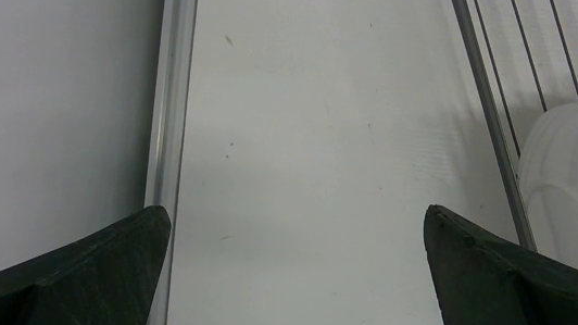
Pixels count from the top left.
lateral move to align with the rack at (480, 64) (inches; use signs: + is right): +6
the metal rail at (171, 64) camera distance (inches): 17
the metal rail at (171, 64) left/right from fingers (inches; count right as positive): -5
